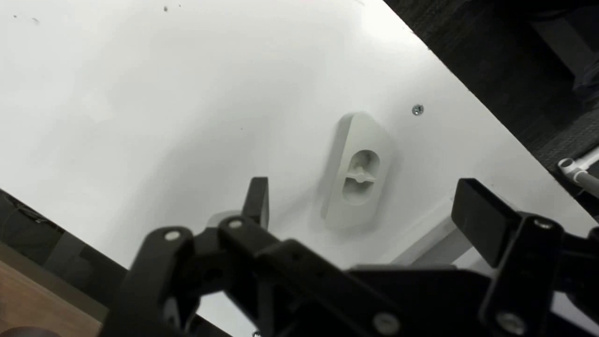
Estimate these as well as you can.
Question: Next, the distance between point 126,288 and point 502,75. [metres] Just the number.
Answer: 1.13

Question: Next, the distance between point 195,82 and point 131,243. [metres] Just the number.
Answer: 0.15

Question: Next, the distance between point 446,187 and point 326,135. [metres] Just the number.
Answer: 0.10

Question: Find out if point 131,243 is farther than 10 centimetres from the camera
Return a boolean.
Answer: true

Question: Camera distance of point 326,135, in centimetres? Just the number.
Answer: 25

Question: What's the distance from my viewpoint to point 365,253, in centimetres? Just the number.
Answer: 29

